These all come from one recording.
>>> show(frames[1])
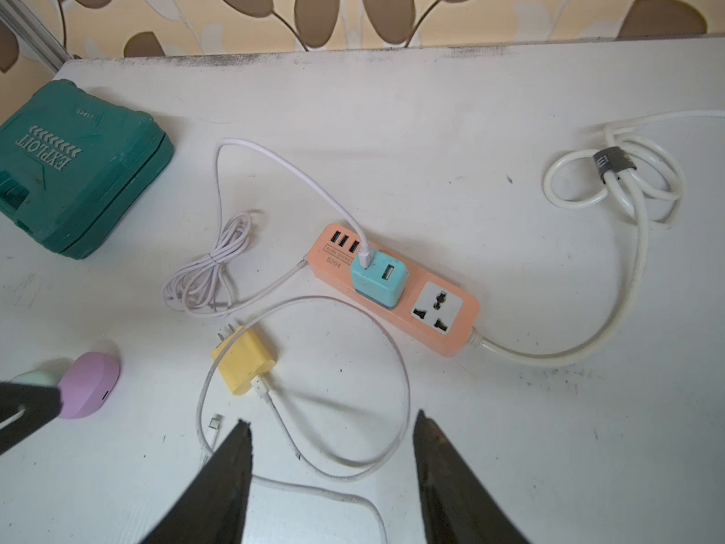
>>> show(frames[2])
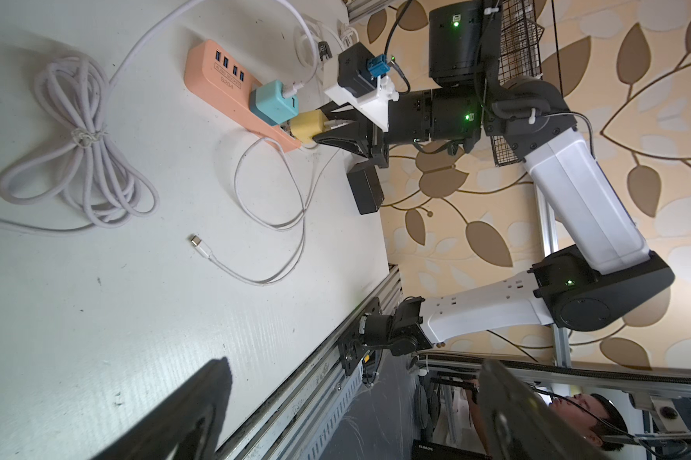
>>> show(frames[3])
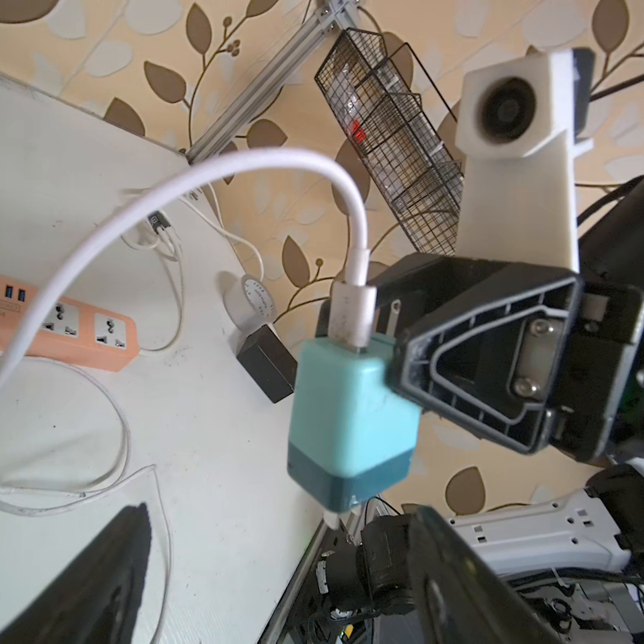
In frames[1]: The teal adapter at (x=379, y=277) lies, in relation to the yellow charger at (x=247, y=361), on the right side of it in the image.
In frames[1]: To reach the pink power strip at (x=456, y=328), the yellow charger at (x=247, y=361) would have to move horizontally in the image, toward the right.
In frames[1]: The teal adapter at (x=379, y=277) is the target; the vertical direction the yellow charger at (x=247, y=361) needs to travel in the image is up.
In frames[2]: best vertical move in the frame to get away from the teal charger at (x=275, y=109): down
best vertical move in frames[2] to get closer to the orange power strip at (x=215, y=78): up
